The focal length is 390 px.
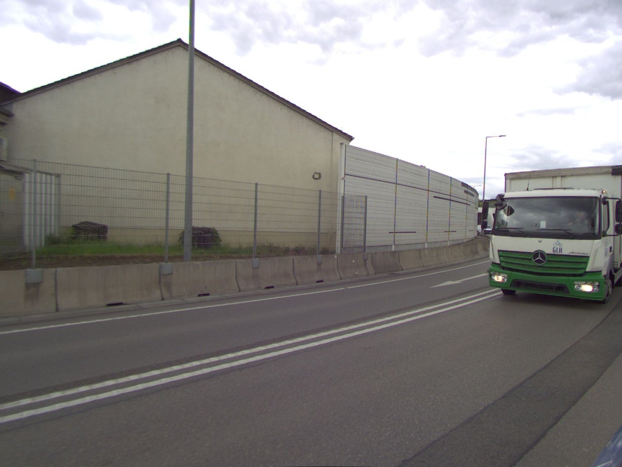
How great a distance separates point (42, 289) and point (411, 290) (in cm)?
828

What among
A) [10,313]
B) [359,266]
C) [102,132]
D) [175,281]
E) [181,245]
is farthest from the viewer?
[102,132]

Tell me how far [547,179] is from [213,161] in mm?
12721

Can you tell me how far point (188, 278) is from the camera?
9.68 metres

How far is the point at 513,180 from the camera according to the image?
33.3 feet

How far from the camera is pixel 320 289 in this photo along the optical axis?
10.7 metres

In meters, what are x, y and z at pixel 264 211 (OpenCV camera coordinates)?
(-2.07, -0.92, 17.24)

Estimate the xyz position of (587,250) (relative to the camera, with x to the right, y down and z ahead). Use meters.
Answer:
(5.62, 0.34, 7.58)

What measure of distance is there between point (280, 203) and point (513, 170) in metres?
9.90

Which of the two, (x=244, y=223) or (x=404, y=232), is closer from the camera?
(x=244, y=223)

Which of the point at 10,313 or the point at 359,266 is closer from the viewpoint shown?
the point at 10,313

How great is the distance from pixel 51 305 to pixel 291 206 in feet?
35.4

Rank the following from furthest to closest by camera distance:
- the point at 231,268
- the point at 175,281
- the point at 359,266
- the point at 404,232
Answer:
1. the point at 404,232
2. the point at 359,266
3. the point at 231,268
4. the point at 175,281

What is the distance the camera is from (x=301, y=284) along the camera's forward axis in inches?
465

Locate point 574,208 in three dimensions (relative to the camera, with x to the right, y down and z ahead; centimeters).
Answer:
(634, -58, 898)

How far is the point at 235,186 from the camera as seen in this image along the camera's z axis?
1708cm

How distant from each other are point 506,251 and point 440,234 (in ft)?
48.0

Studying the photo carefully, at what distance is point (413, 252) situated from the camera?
17.0 meters

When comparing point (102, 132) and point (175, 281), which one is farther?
point (102, 132)

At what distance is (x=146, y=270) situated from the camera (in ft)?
29.7

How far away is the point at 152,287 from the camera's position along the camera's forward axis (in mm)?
9106

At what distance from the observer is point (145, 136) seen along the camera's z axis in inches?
652

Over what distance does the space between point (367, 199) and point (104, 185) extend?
10.9 m
